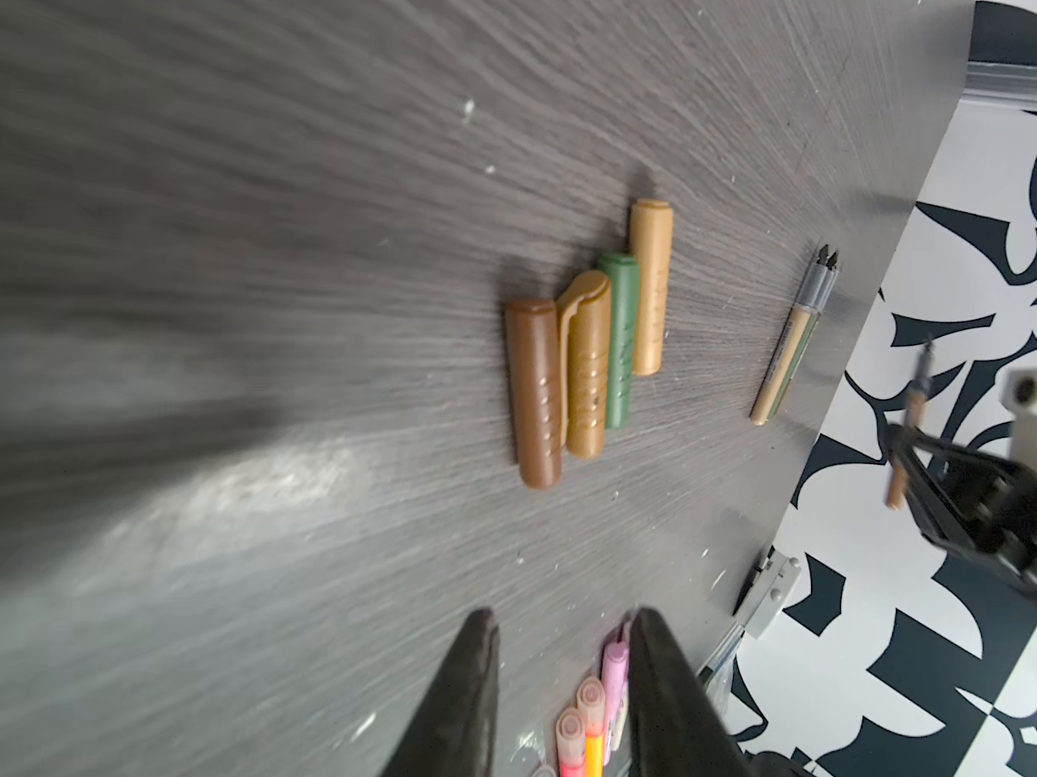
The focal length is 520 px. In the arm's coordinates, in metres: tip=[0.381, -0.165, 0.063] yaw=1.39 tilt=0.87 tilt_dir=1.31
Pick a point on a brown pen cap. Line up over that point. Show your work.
Brown pen cap: at (529, 315)
Going straight down, the gripper lands at: (390, 501)
Error right in the image ~ 0.037 m
Error up in the image ~ 0.035 m
Image right, in the arm's axes = (cos(yaw), sin(yaw)) = (cos(1.39), sin(1.39)) = (0.180, 0.984)
Image up, in the arm's axes = (-sin(yaw), cos(yaw)) = (-0.984, 0.180)
Move = error right * image right + error up * image up = 0.037 * (0.180, 0.984) + 0.035 * (-0.984, 0.180) = (-0.028, 0.043) m
Target = tip + move = (0.381, -0.165) + (-0.028, 0.043) = (0.353, -0.122) m
Distance to move = sqrt((-0.028)**2 + 0.043**2) = 0.051 m
Already lined up (within 0.02 m)? 0.051 >= 0.02, so no
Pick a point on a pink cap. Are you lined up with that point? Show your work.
Pink cap: at (570, 723)
Going straight down, the gripper lands at: (390, 501)
Error right in the image ~ 0.071 m
Error up in the image ~ -0.211 m
Image right, in the arm's axes = (cos(yaw), sin(yaw)) = (cos(1.39), sin(1.39)) = (0.180, 0.984)
Image up, in the arm's axes = (-sin(yaw), cos(yaw)) = (-0.984, 0.180)
Move = error right * image right + error up * image up = 0.071 * (0.180, 0.984) + (-0.211) * (-0.984, 0.180) = (0.220, 0.032) m
Target = tip + move = (0.381, -0.165) + (0.220, 0.032) = (0.601, -0.133) m
Distance to move = sqrt(0.220**2 + 0.032**2) = 0.222 m
Lined up (within 0.02 m)? 0.222 >= 0.02, so no
